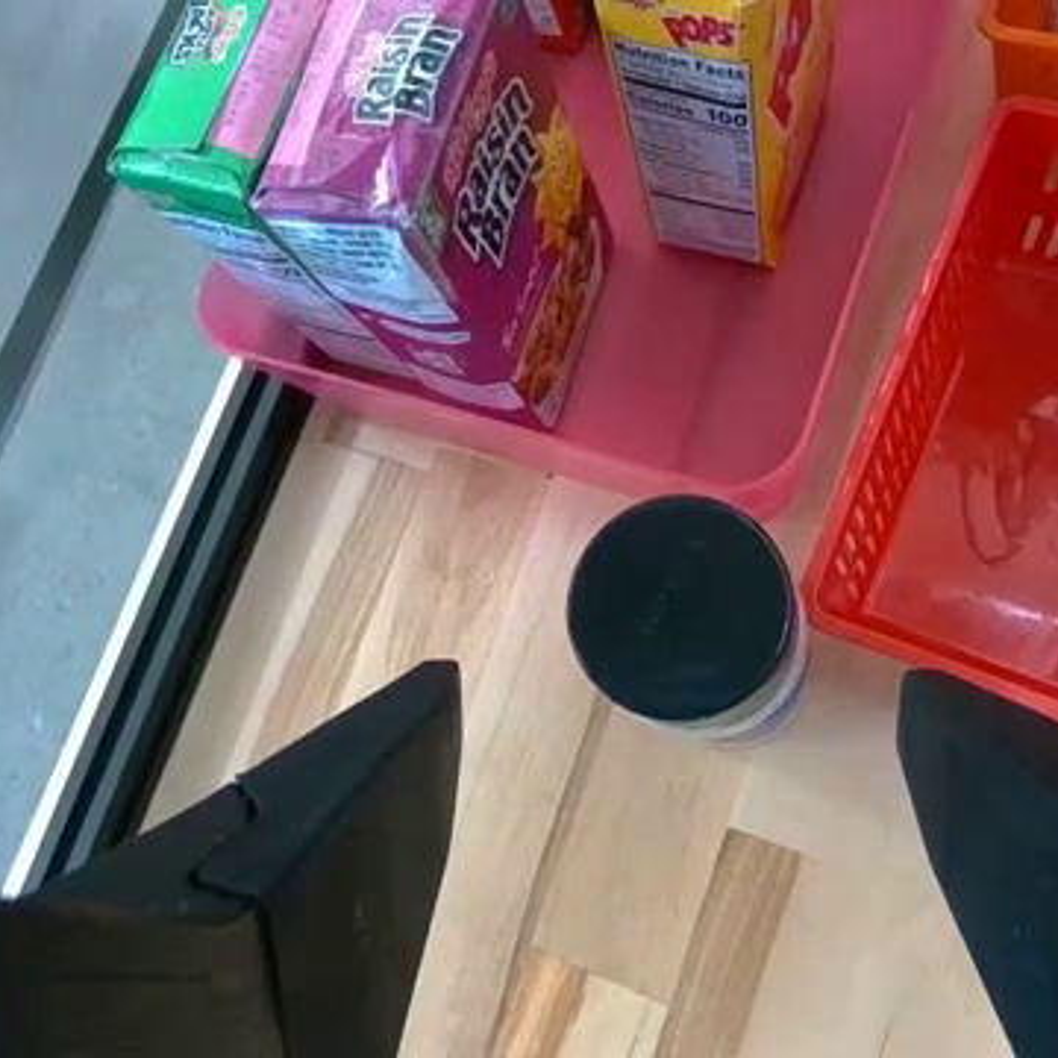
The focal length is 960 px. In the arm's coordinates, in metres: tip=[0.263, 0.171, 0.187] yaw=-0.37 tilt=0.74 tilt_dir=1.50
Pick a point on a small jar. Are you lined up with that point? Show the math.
Small jar: pixel (689, 633)
Going straight down, the gripper lands at: (797, 811)
Gap right in the image ≈ -0.011 m
Gap up in the image ≈ 0.026 m
Image right, in the arm's axes = (cos(yaw), sin(yaw)) = (cos(-0.37), sin(-0.37)) = (0.932, -0.362)
Image up, in the arm's axes = (-sin(yaw), cos(yaw)) = (0.362, 0.932)
Move = gap right × image right + gap up × image up = -0.011 × (0.932, -0.362) + 0.026 × (0.362, 0.932) = (-0.001, 0.028) m
Target = tip + move = (0.263, 0.171) + (-0.001, 0.028) = (0.262, 0.199) m
Distance to move = √((-0.001)² + 0.028²) = 0.028 m
Lined up (within 0.02 m)? 0.028 ≥ 0.02, so no
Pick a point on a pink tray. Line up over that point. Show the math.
Pink tray: pixel (715, 339)
Going straight down, the gripper lands at: (797, 811)
Gap right in the image ≈ -0.015 m
Gap up in the image ≈ 0.150 m
Image right, in the arm's axes = (cos(yaw), sin(yaw)) = (cos(-0.37), sin(-0.37)) = (0.932, -0.362)
Image up, in the arm's axes = (-sin(yaw), cos(yaw)) = (0.362, 0.932)
Move = gap right × image right + gap up × image up = -0.015 × (0.932, -0.362) + 0.150 × (0.362, 0.932) = (0.040, 0.145) m
Target = tip + move = (0.263, 0.171) + (0.040, 0.145) = (0.303, 0.316) m
Distance to move = √(0.040² + 0.145²) = 0.150 m
Lined up before the move (within 0.02 m)? 0.150 ≥ 0.02, so no
